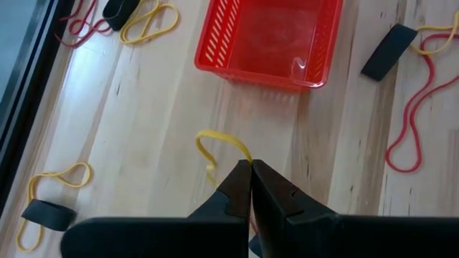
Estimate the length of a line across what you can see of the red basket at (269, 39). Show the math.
Real size ≈ 11.5 cm
Edges: (197, 45), (334, 45)
Apparent size = 334 - 197 = 137 px
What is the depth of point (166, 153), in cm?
25.6
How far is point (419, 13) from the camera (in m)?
0.231
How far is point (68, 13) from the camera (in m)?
0.311
